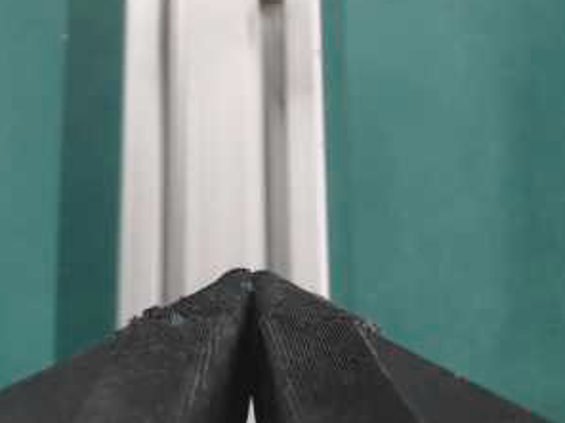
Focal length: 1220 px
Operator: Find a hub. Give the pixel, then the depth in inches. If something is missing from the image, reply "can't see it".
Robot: can't see it
Operator: the depth at the spot at (x=165, y=40)? Answer in inches.
Robot: About 13.2 in
Operator: Less than 20 in between the lens and the spot at (x=132, y=231)? Write 1 for yes and 0 for no.
Robot: 1
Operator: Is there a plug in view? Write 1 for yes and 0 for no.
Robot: 0
